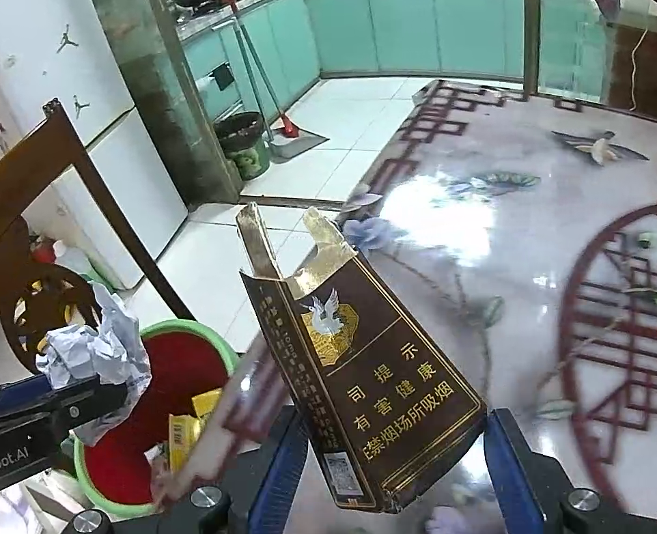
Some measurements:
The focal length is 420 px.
What's the distance from my viewpoint to the spot at pixel (212, 516)?

6.8 cm

What's the distance from my viewpoint to the spot at pixel (197, 446)?

29.9 cm

What's the distance from my viewpoint to the spot at pixel (308, 498)?

25.2 cm

What's the distance from my viewpoint to the spot at pixel (490, 326)?

30.9 cm

What's the distance from my viewpoint to the spot at pixel (87, 394)?

16.6 cm

What's the distance from my viewpoint to the spot at pixel (296, 115)?

243.1 cm

I want to know how far the spot at pixel (181, 153) is from the camera.

183.7 cm

